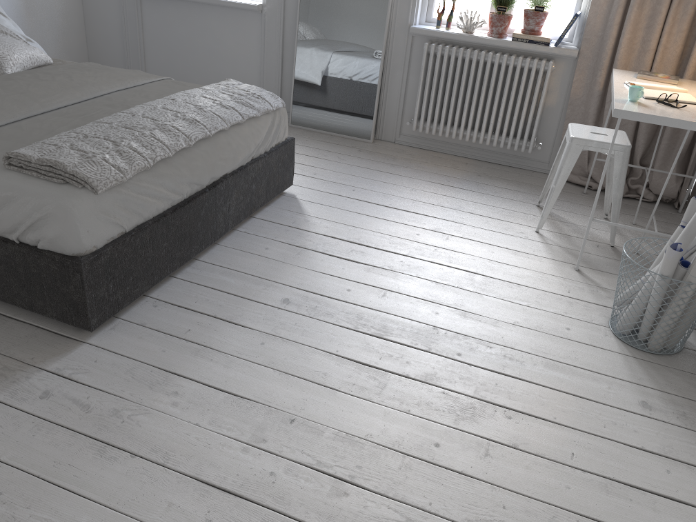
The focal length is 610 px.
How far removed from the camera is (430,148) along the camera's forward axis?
442 cm

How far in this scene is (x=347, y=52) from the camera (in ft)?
14.0

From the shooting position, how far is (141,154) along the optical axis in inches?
88.2

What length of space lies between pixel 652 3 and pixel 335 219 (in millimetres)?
2215

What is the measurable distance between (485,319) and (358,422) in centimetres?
83

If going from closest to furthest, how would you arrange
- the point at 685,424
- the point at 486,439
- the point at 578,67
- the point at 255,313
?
the point at 486,439
the point at 685,424
the point at 255,313
the point at 578,67

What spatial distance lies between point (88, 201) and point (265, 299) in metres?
0.79

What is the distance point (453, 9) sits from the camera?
397cm

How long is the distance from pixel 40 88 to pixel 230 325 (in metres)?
1.45

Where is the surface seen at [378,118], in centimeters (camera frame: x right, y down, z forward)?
(22, -104, 446)

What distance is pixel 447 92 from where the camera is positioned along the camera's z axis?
411 cm

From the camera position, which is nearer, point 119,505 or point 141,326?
point 119,505

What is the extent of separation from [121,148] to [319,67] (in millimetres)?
2460

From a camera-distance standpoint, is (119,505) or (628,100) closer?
(119,505)

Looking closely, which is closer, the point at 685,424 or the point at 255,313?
the point at 685,424

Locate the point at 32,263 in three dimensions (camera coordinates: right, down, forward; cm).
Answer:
(-109, 1, 211)

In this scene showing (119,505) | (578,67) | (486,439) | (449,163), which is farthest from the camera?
(449,163)

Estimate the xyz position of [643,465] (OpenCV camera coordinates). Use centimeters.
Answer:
(91, 62, 188)

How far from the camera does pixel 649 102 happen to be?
2.82m

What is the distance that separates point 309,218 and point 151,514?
74.5 inches

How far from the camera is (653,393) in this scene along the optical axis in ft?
7.18

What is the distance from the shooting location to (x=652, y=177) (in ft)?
12.4

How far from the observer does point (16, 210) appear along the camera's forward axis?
2.02 m
